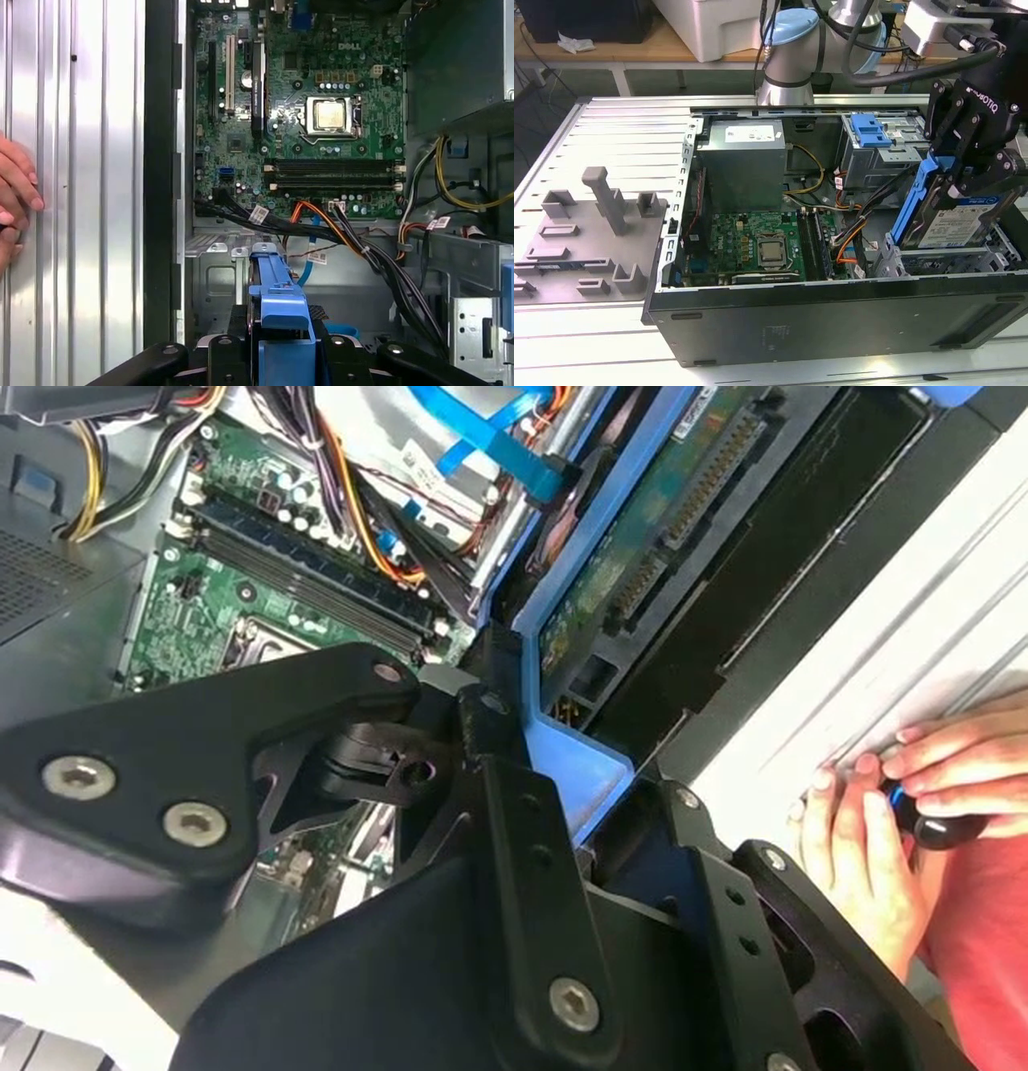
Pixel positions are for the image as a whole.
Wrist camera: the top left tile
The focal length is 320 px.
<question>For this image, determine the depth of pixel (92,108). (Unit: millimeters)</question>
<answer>395 mm.</answer>
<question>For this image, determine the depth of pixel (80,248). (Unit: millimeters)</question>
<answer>390 mm.</answer>
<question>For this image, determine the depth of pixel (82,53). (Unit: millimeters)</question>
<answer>396 mm.</answer>
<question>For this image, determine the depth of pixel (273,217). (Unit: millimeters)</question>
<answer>303 mm.</answer>
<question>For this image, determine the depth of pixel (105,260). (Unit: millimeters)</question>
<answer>390 mm.</answer>
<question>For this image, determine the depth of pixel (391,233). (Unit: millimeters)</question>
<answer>378 mm.</answer>
